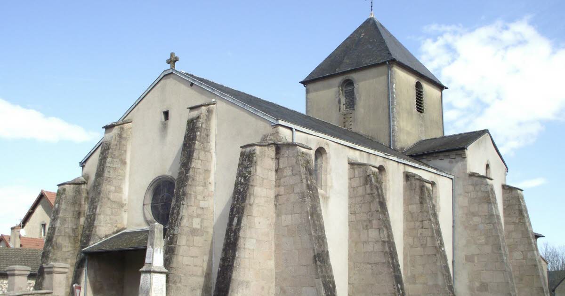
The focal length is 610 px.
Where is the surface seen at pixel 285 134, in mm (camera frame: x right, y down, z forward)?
(87, -382, 17484)

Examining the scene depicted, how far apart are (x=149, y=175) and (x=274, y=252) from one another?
5905 mm

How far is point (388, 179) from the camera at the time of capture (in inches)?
829

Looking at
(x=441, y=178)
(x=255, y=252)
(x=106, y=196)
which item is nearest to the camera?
(x=255, y=252)

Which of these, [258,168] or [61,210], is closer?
[258,168]

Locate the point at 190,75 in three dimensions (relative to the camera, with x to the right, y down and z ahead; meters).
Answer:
(-3.03, -2.41, 20.34)

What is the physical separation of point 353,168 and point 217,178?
434cm

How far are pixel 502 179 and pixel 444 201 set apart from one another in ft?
17.0

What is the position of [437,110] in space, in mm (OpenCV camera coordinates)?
(7389, -1788, 29359)

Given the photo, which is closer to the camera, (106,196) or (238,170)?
(238,170)

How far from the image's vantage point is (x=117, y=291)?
1970cm

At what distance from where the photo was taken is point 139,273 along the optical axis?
64.3 ft

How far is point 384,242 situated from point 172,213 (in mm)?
6211

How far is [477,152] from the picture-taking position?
996 inches

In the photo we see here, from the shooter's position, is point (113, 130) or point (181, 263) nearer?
point (181, 263)

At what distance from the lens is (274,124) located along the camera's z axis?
17359 mm

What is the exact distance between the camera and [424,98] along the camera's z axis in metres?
28.4

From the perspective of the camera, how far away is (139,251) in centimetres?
1909

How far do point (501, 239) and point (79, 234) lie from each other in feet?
49.4

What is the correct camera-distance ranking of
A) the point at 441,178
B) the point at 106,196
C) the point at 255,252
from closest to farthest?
1. the point at 255,252
2. the point at 106,196
3. the point at 441,178

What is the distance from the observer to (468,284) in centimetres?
2288

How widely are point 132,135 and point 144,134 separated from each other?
2.28 ft

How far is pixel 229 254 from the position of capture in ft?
51.2
